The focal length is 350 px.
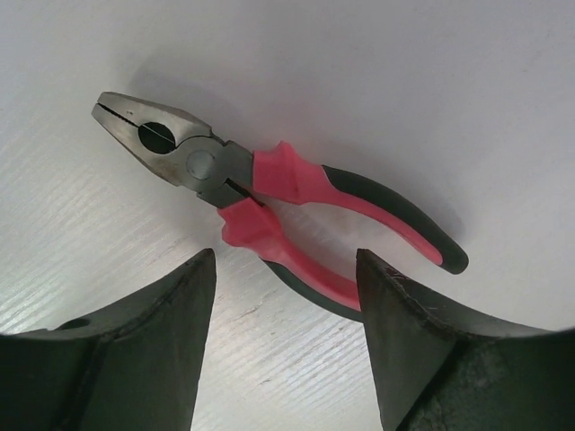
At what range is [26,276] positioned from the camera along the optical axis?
0.488 feet

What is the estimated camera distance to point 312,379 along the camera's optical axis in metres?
0.19

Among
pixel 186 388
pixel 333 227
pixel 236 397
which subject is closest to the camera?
pixel 186 388

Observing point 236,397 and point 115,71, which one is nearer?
point 115,71

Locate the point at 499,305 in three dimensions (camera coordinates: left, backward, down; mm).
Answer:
(-112, -185, 48)

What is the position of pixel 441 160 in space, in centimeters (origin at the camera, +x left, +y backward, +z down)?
(-6.6, -15.1, -2.4)

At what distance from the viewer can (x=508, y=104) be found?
0.479ft

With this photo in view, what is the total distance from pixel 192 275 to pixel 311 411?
132 mm

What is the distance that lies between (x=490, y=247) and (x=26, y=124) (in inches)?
8.15

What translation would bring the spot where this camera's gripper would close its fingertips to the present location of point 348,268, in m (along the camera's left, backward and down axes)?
(-0.030, -0.016, 0.006)

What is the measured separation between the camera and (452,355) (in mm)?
62

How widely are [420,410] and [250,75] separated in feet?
0.39

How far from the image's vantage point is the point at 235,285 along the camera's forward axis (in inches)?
6.39

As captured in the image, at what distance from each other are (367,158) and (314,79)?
0.128 ft

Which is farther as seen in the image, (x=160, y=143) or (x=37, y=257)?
(x=37, y=257)

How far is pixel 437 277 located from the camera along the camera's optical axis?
174 mm

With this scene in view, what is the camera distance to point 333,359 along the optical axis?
0.608 feet

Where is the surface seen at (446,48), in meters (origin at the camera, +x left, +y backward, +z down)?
(-0.061, -0.135, -0.065)

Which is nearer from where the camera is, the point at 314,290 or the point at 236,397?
the point at 314,290

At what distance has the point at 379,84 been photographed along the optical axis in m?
0.14

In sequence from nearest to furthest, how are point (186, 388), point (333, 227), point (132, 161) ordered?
point (186, 388) < point (132, 161) < point (333, 227)

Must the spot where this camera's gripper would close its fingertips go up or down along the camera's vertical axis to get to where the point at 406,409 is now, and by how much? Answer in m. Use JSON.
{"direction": "down", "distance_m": 0.030}

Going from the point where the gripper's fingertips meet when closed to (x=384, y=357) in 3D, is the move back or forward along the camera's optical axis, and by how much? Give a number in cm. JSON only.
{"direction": "back", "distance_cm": 4.2}

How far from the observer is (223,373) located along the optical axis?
0.592 feet

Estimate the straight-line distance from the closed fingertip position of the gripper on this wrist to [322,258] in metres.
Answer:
0.02

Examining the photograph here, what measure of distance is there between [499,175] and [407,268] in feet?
0.20

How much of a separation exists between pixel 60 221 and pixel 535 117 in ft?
0.67
